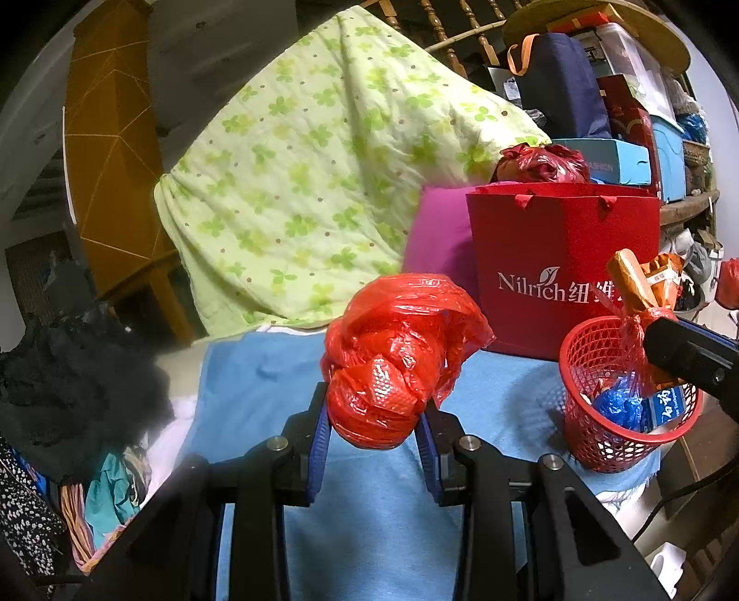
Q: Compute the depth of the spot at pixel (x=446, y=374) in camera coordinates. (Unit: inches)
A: Its depth is about 4.6 in.
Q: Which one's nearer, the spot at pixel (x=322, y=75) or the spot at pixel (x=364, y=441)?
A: the spot at pixel (x=364, y=441)
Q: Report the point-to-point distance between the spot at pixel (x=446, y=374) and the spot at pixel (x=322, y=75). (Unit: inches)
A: Best guess: 52.3 in.
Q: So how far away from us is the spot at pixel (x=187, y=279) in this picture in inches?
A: Around 42.1 in.
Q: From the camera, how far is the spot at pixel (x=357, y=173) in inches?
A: That's 40.7 in.
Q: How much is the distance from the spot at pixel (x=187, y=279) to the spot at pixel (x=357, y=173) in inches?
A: It comes to 34.0 in.
